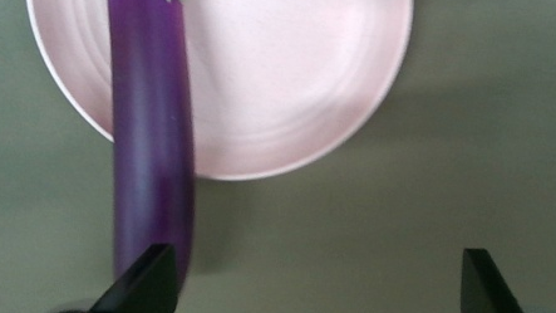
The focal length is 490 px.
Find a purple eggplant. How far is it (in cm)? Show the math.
Location: (152, 121)
Endpoints: (112, 66), (186, 63)
Apparent span = sqrt((186 - 112)^2 + (66 - 63)^2) = 74 px
True span: about 3.5 cm
Depth = focal length * true span / apparent span = 490 * 3.5 / 74 = 23.2 cm
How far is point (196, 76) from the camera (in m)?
0.280
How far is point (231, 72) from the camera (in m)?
0.282
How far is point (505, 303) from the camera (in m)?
0.117
